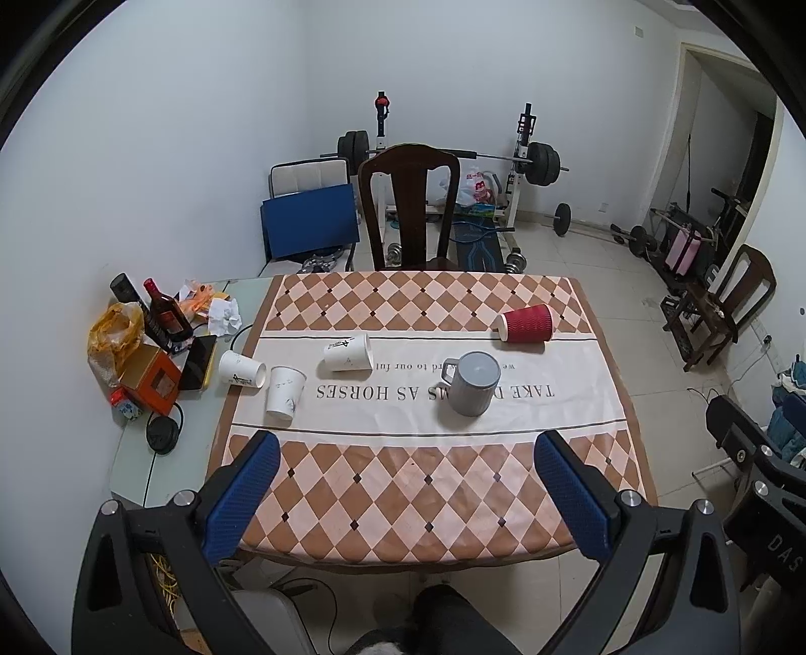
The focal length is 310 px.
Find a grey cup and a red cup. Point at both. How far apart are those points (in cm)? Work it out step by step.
Grey cup: pixel (477, 372), depth ≈ 48.5 cm
Red cup: pixel (530, 324), depth ≈ 59.7 cm
Gap in the image plane ≈ 16.3 cm
Depth gap = 59.7 − 48.5 = 11.2 cm
Distance = √(gap in the image plane² + depth gap²) = √(16.3² + 11.2²) = 19.8 cm
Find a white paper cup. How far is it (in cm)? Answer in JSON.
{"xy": [286, 383], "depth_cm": 51.5}
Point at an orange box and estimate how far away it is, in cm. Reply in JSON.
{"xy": [152, 376], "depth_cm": 46.8}
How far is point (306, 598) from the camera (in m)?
0.76
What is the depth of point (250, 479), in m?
0.09
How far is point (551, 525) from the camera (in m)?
0.40
